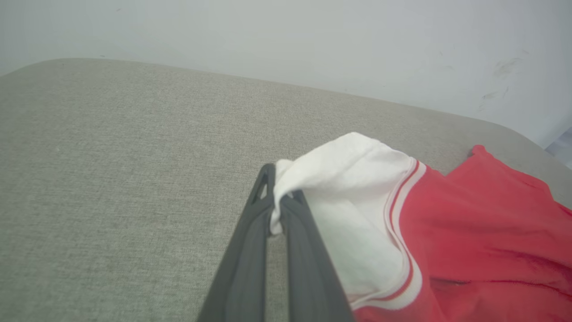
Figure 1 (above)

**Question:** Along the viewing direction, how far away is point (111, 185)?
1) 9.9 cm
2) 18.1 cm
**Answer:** 2

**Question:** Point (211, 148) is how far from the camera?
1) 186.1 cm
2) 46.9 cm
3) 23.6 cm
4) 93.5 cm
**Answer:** 3

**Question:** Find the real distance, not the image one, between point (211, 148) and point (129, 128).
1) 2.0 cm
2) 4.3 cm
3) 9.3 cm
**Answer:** 3

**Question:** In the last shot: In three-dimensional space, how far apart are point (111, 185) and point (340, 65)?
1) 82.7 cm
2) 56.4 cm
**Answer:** 2

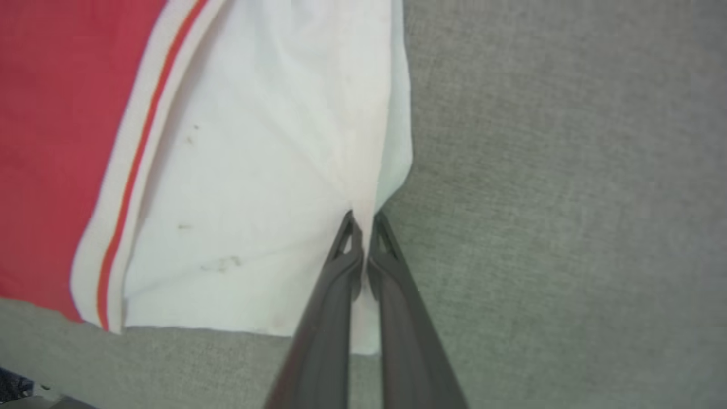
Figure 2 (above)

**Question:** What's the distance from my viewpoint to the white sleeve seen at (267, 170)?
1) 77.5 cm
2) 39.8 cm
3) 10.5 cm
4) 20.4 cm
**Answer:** 3

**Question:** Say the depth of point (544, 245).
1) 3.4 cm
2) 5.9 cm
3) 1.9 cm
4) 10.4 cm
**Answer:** 4

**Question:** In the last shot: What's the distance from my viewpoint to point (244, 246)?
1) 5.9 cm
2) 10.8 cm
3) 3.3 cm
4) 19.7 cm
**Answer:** 2

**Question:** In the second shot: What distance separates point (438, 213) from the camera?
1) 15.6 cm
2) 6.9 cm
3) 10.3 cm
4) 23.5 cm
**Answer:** 3

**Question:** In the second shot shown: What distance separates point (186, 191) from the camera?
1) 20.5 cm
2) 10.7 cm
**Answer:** 2

